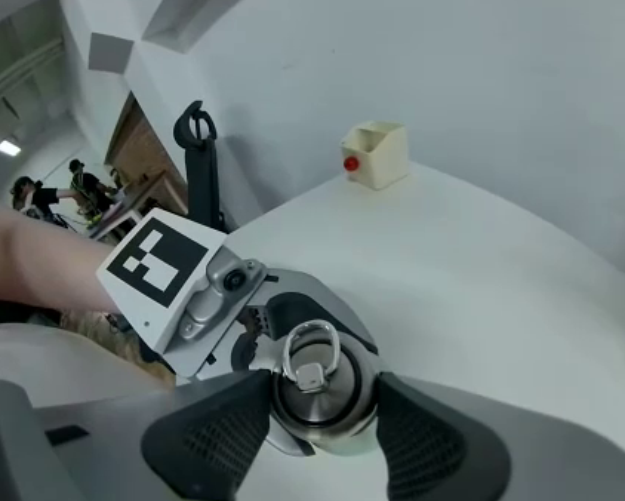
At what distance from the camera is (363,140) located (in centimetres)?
47.4

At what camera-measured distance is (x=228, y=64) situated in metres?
0.786

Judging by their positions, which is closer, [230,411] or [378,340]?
[230,411]

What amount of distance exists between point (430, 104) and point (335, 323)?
2.050 feet

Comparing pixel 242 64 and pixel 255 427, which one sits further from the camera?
pixel 242 64

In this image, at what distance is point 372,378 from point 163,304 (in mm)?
125

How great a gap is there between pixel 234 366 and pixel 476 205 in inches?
16.19

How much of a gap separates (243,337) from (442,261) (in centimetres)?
26.2

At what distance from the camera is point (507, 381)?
0.149 meters

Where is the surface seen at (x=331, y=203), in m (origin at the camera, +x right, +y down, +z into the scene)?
(0.039, -0.100, 0.471)

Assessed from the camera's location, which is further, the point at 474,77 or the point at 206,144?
the point at 206,144

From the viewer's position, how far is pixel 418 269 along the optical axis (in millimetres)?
281

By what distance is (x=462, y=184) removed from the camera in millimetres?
374

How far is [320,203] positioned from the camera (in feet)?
1.592

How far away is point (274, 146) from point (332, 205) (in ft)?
2.217

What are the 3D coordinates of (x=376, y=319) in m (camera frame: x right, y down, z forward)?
(0.076, 0.082, 0.252)

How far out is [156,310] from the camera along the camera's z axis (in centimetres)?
11.9

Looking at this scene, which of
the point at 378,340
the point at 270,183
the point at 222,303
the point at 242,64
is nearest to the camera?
the point at 222,303

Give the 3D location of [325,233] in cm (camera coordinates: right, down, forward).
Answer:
(2.3, -3.1, 40.5)

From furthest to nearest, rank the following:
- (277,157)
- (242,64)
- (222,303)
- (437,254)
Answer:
(277,157) > (242,64) > (437,254) > (222,303)

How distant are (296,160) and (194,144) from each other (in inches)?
16.62

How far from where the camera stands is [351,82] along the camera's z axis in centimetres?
57.8

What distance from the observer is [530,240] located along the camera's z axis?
238mm
